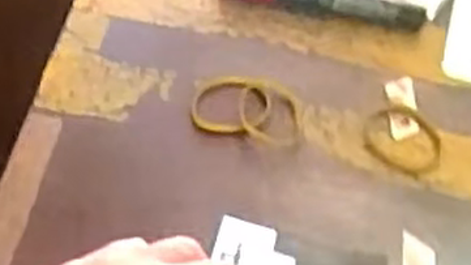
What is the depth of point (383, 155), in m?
0.584
